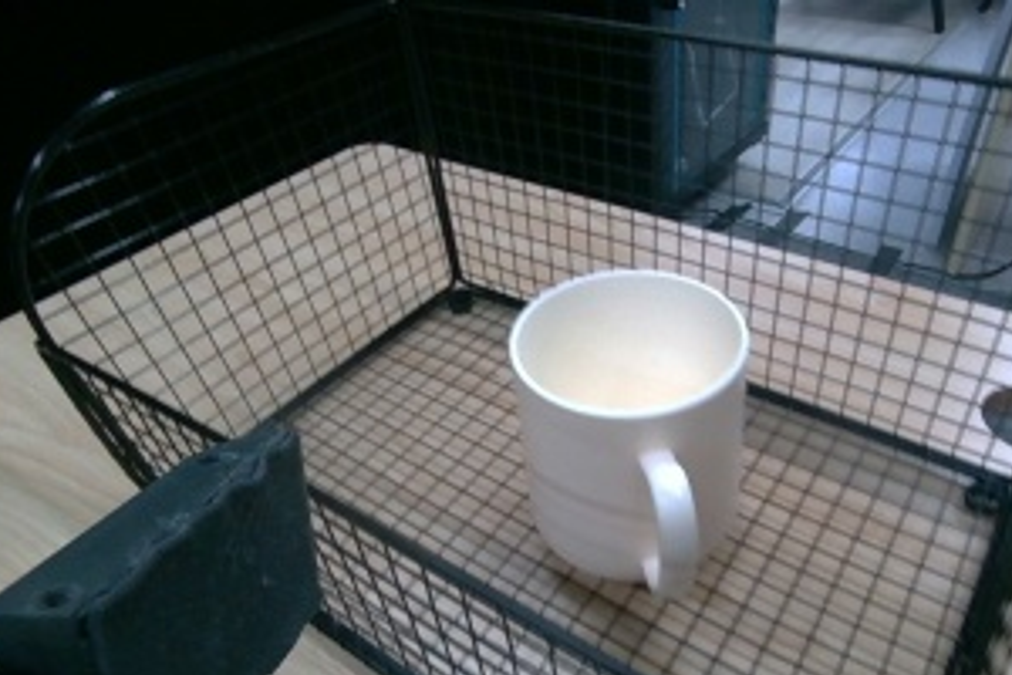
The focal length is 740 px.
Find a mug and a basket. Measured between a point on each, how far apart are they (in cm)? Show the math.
Mug: at (629, 339), depth ≈ 29.3 cm
Basket: at (359, 194), depth ≈ 56.8 cm
Gap in the image plane ≈ 24.4 cm
Depth gap = 56.8 − 29.3 = 27.5 cm
Total distance = √(gap in the image plane² + depth gap²) = √(24.4² + 27.5²) = 36.8 cm
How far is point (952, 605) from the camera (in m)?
0.274
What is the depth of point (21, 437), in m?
0.375
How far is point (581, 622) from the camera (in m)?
0.274
